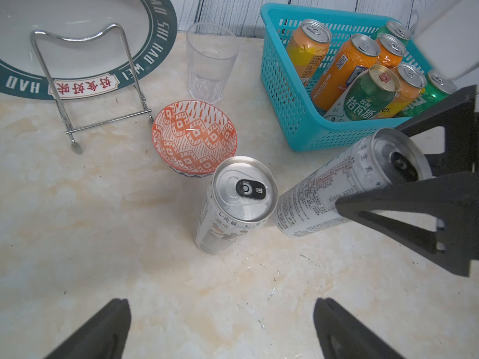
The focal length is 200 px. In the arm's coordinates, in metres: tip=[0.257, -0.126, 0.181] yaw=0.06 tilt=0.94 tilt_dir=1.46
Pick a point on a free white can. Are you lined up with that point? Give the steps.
Free white can: at (233, 211)
Where the gripper would land if lowered straight down: (186, 298)
Gap right in the picture: about 0.018 m
Gap up in the picture: about 0.055 m
Picture right, in the arm's axes = (cos(yaw), sin(yaw)) = (cos(0.06), sin(0.06)) = (0.998, 0.060)
Picture up, in the arm's axes = (-sin(yaw), cos(yaw)) = (-0.060, 0.998)
Move = gap right * picture right + gap up * picture up = 0.018 * (0.998, 0.060) + 0.055 * (-0.060, 0.998) = (0.015, 0.056) m
Target = tip + move = (0.257, -0.126) + (0.015, 0.056) = (0.272, -0.070) m
Distance to move = sqrt(0.015^2 + 0.056^2) = 0.058 m
Lined up (within 0.02 m)? 0.058 >= 0.02, so no
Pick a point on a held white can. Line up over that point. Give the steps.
Held white can: at (341, 190)
Where the gripper would land if lowered straight down: (186, 298)
Gap right in the picture: about 0.105 m
Gap up in the picture: about 0.073 m
Picture right, in the arm's axes = (cos(yaw), sin(yaw)) = (cos(0.06), sin(0.06)) = (0.998, 0.060)
Picture up, in the arm's axes = (-sin(yaw), cos(yaw)) = (-0.060, 0.998)
Move = gap right * picture right + gap up * picture up = 0.105 * (0.998, 0.060) + 0.073 * (-0.060, 0.998) = (0.100, 0.079) m
Target = tip + move = (0.257, -0.126) + (0.100, 0.079) = (0.357, -0.047) m
Distance to move = sqrt(0.100^2 + 0.079^2) = 0.127 m
Lined up to begin with (within 0.02 m)? 0.127 >= 0.02, so no
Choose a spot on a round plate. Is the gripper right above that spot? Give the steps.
Round plate: at (15, 46)
Where the gripper would land if lowered straight down: (186, 298)
Gap right in the picture: about -0.178 m
Gap up in the picture: about 0.195 m
Picture right, in the arm's axes = (cos(yaw), sin(yaw)) = (cos(0.06), sin(0.06)) = (0.998, 0.060)
Picture up, in the arm's axes = (-sin(yaw), cos(yaw)) = (-0.060, 0.998)
Move = gap right * picture right + gap up * picture up = -0.178 * (0.998, 0.060) + 0.195 * (-0.060, 0.998) = (-0.189, 0.184) m
Target = tip + move = (0.257, -0.126) + (-0.189, 0.184) = (0.068, 0.058) m
Distance to move = sqrt((-0.189)^2 + 0.184^2) = 0.264 m
Lined up (within 0.02 m)? 0.264 >= 0.02, so no
